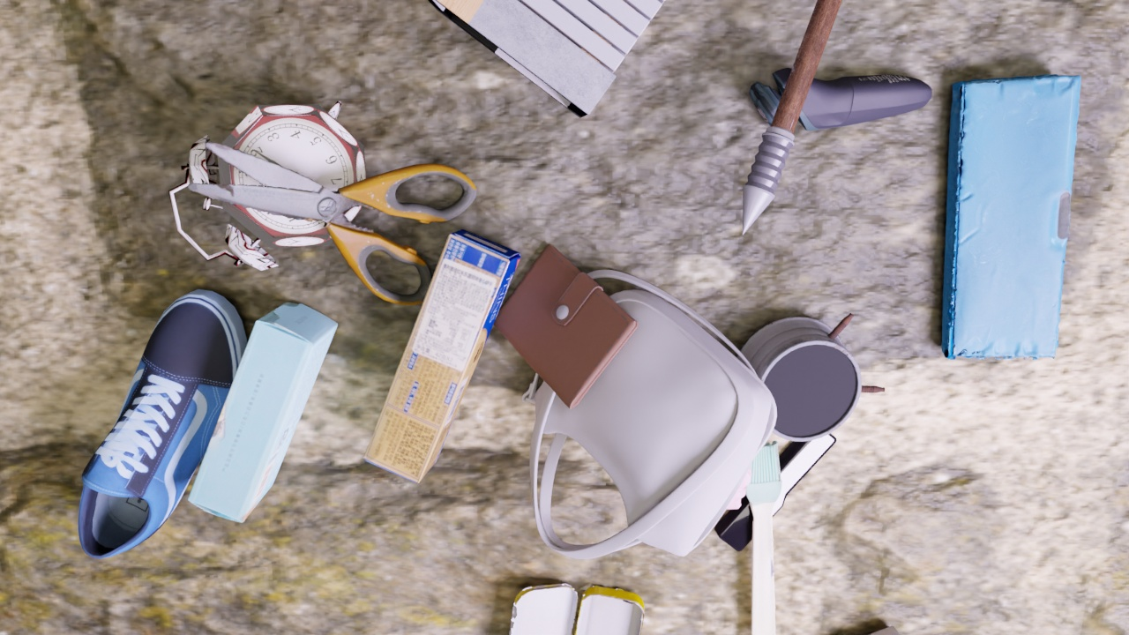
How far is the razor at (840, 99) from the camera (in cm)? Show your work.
Edge pixels: (749, 90), (928, 101)
True size parallel to the image plane: about 14.3 cm
Size in the image = sqrt((928 - 749)^2 + (101 - 90)^2) = 179 px
Focal length: about 810 px
Depth = focal length * true size / size in the image = 810 * 14.3 / 179 = 64.7 cm
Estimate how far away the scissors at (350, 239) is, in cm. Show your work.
Edge pixels: (190, 153), (430, 277)
True size parallel to the image plane: about 20.5 cm
Size in the image = sqrt((430 - 190)^2 + (277 - 153)^2) = 270 px
Depth = focal length * true size / size in the image = 810 * 20.5 / 270 = 61.5 cm
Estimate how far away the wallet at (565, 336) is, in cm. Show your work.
Edge pixels: (515, 288), (608, 363)
True size parallel to the image plane: about 9.7 cm
Size in the image = sqrt((608 - 515)^2 + (363 - 288)^2) = 119 px
Depth = focal length * true size / size in the image = 810 * 9.7 / 119 = 66.0 cm
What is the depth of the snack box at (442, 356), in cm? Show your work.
Edge pixels: (488, 240), (394, 474)
True size parallel to the image plane: about 21.1 cm
Size in the image = sqrt((488 - 394)^2 + (474 - 240)^2) = 252 px
Depth = focal length * true size / size in the image = 810 * 21.1 / 252 = 67.8 cm
